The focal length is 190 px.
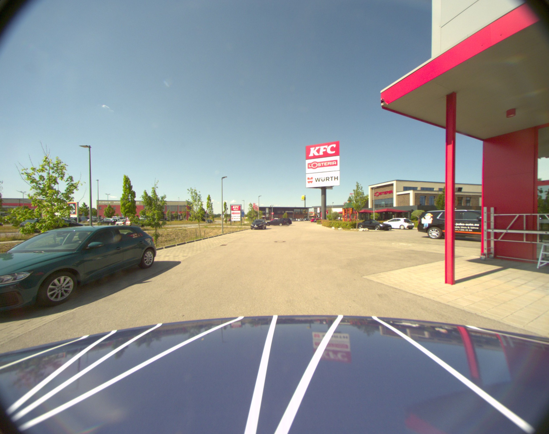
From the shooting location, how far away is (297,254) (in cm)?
858

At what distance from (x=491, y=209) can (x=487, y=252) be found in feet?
4.74

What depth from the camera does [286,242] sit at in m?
13.0

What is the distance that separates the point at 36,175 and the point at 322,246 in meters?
14.0

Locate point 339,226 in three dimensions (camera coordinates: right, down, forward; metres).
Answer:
(9.45, 1.07, 28.34)

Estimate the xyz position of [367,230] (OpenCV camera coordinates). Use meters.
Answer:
(10.49, 1.28, 21.97)

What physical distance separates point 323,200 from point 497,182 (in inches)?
1658

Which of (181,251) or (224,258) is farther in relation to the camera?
(181,251)

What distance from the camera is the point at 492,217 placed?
625 centimetres

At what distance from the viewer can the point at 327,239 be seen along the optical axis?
1467 centimetres

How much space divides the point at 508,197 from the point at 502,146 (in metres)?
1.65

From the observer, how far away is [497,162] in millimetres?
6252

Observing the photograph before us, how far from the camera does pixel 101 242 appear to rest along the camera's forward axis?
5.10 meters

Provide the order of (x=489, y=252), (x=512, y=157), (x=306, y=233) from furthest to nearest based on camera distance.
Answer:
(x=306, y=233), (x=489, y=252), (x=512, y=157)

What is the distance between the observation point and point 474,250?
30.0 ft

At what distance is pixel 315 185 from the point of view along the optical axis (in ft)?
155

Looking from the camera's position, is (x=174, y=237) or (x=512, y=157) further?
(x=174, y=237)

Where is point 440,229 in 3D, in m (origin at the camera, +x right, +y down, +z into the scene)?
(10.99, 0.68, 12.89)

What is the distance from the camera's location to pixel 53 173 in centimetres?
893

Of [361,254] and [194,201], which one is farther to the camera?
[194,201]

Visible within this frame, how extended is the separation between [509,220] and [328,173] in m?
41.7

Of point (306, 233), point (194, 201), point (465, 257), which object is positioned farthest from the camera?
point (194, 201)

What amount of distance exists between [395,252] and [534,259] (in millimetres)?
3605
